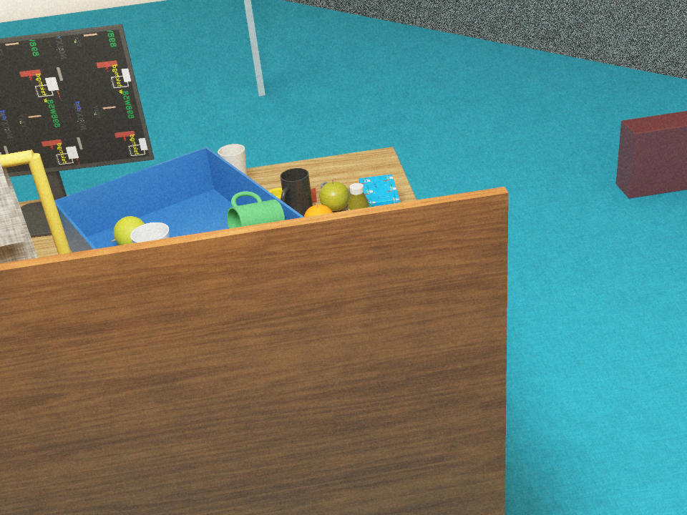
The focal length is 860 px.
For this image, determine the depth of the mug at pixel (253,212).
Roughly 1.80 meters.
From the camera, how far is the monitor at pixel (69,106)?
Roughly 2.02 meters.
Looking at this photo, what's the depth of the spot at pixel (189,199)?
Roughly 2.19 meters.
